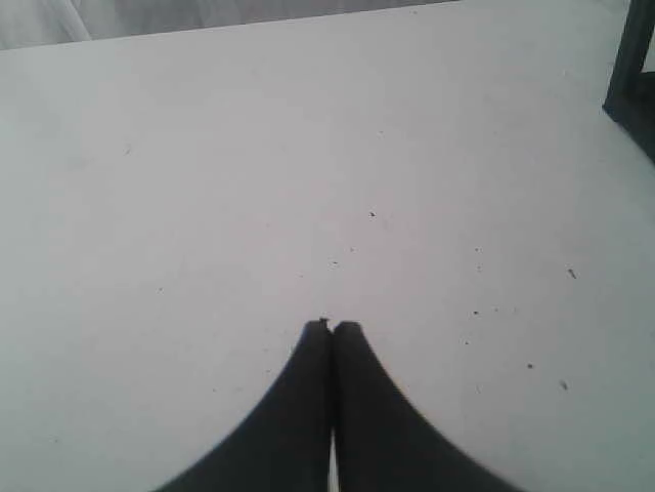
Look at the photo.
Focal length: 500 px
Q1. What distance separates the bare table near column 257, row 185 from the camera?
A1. 40.1 cm

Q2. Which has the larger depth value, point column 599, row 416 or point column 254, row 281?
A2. Point column 254, row 281

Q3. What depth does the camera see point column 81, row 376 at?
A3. 28.8 cm

